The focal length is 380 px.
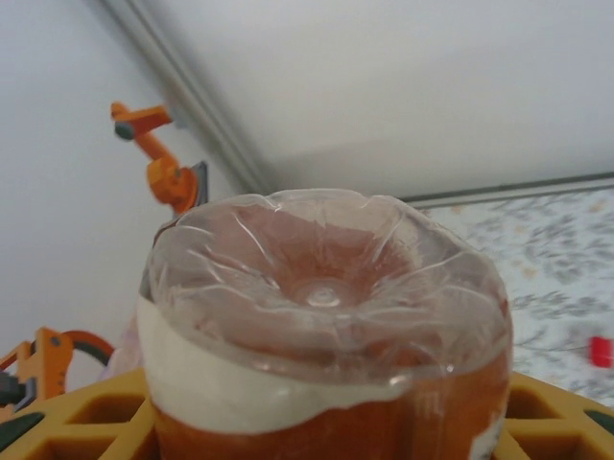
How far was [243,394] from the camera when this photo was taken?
0.049 meters

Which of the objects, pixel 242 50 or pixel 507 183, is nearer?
pixel 242 50

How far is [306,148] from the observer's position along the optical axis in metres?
0.607

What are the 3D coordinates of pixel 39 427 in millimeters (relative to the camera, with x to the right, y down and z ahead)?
(-43, 32, 61)

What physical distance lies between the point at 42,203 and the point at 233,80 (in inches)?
11.69

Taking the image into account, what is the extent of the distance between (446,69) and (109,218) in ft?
1.365

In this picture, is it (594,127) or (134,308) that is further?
(594,127)

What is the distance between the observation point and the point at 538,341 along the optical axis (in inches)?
17.70

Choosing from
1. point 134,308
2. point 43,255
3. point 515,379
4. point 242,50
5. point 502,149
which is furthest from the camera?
point 502,149

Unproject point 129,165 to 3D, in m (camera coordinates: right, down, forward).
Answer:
(-0.188, -0.070, 0.408)

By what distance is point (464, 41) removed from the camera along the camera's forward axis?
420mm

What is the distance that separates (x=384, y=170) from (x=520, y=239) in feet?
0.743

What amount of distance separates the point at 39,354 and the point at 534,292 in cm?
54.0

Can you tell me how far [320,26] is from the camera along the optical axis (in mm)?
428

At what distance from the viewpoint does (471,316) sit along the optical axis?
6.5 cm

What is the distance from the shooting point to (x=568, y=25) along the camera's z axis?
0.391 meters

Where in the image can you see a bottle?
(321, 287)

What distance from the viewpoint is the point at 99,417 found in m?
0.065
